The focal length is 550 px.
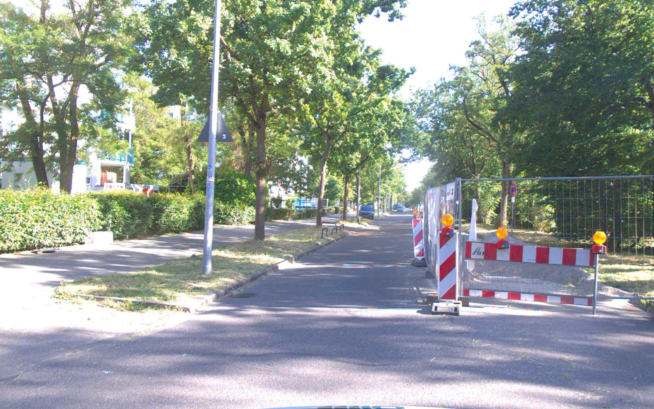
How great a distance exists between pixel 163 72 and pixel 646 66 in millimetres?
13837

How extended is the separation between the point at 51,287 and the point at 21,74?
49.8 ft

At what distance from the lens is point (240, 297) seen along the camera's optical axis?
10.2 metres

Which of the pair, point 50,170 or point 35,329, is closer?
point 35,329

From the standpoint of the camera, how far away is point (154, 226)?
852 inches

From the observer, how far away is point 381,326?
7.37m

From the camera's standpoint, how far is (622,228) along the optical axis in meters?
20.5

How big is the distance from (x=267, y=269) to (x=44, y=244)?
20.5ft

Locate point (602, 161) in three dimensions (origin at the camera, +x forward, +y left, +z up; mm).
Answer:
(19398, -9541, 1329)

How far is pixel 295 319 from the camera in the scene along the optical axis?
7904mm

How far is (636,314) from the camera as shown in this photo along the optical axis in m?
8.53

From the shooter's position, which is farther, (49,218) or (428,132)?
(428,132)

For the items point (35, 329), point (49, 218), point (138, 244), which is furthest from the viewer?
point (138, 244)

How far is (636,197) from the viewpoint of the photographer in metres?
23.1

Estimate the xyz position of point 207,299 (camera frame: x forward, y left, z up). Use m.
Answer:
(9.15, 2.08, -1.55)

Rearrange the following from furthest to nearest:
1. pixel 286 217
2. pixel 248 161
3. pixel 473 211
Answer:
pixel 473 211
pixel 286 217
pixel 248 161

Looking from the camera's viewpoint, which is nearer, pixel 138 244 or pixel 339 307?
pixel 339 307

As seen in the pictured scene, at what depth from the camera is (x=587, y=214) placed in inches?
831

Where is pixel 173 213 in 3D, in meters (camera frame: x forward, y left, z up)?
(22.23, 6.42, -0.46)

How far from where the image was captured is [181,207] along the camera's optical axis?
897 inches

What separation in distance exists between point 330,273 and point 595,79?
894 cm

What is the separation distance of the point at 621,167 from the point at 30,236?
1816cm

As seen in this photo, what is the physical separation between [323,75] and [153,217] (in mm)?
9366
